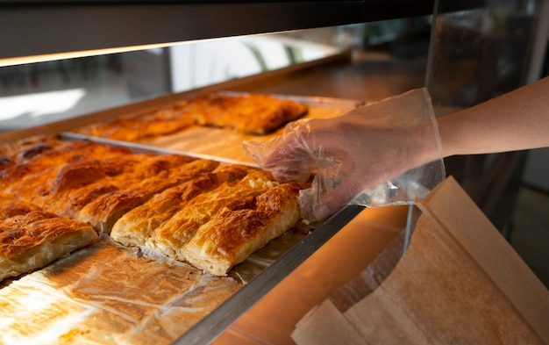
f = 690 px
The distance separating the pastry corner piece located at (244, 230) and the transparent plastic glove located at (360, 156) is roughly 14.7 cm.
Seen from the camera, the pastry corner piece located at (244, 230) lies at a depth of 71.1 cm.
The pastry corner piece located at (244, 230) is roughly 5.2 cm across.
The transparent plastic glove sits 73.9 cm from the camera.
